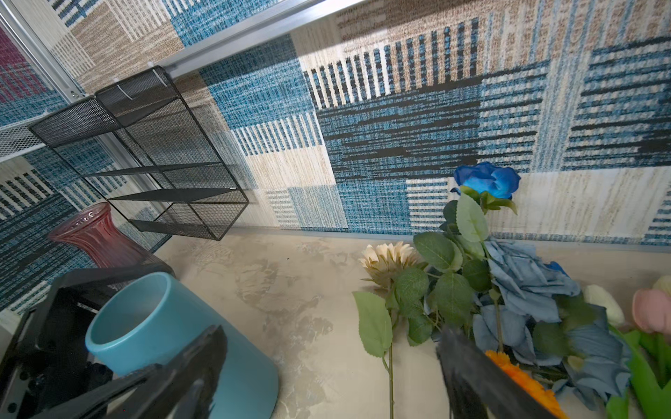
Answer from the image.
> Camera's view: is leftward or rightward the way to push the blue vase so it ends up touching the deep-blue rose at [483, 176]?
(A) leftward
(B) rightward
B
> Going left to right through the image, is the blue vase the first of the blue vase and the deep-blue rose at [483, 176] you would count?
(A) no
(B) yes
B
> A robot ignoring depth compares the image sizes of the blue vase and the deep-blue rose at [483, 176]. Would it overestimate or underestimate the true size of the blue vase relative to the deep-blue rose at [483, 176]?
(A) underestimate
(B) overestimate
B
